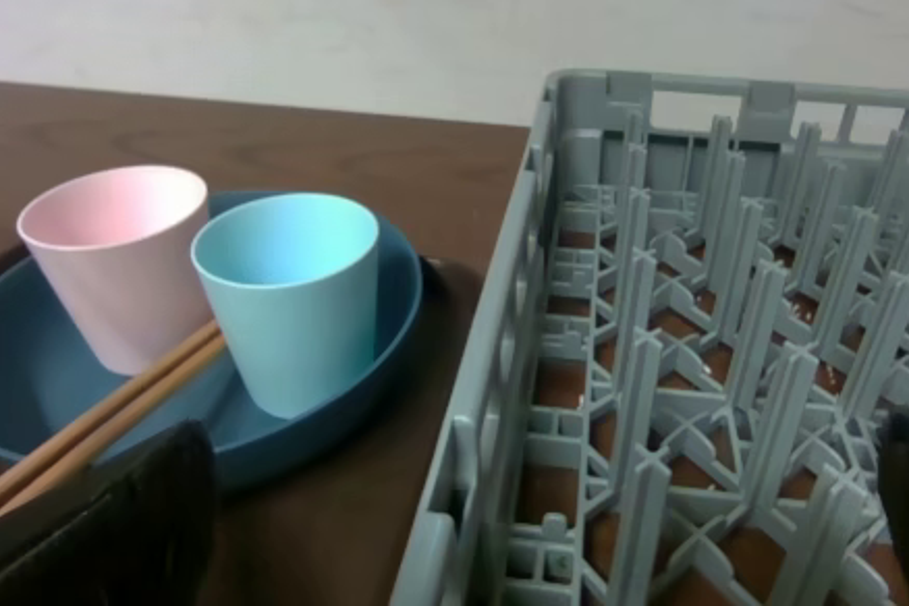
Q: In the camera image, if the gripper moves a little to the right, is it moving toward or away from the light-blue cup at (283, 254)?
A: Away from.
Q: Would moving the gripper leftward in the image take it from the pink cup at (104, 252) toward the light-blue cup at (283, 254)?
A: No.
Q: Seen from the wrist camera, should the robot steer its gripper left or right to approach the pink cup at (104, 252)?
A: Left.
